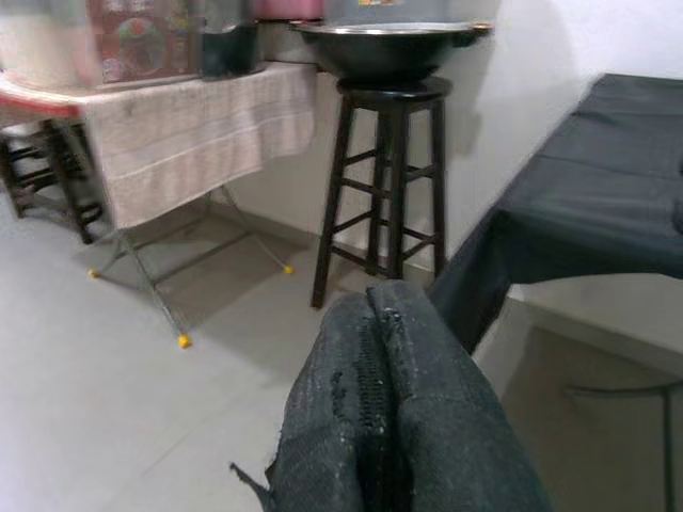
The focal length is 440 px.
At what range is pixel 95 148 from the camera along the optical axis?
28.95 inches

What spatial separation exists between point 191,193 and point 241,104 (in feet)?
0.740

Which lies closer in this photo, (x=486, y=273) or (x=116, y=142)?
(x=486, y=273)

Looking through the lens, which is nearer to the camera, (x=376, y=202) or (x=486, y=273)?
(x=486, y=273)

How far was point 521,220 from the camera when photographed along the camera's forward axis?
338 mm

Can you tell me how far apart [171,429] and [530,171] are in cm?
93.7

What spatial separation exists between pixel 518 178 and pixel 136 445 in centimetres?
96.2

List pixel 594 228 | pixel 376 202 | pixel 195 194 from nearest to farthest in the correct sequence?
pixel 594 228
pixel 195 194
pixel 376 202

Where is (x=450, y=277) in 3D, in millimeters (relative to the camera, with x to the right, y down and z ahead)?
(88, 20, 363)

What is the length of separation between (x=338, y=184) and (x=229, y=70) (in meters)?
0.370

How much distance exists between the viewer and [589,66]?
0.967m

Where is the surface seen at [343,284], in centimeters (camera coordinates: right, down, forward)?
(-0.7, 10.0, 142.6)

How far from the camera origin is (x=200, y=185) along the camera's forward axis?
917 millimetres

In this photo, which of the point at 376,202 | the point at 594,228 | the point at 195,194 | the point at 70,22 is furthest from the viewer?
the point at 376,202

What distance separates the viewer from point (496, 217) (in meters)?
0.348

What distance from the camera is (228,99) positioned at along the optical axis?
918 mm

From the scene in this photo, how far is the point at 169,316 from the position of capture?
1.243 meters

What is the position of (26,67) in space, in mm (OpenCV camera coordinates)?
(-564, -328, 768)

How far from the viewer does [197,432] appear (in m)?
0.976

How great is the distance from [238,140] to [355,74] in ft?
0.960

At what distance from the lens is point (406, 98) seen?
3.016 ft

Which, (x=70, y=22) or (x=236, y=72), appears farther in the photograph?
(x=236, y=72)

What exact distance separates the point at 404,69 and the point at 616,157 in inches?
21.84
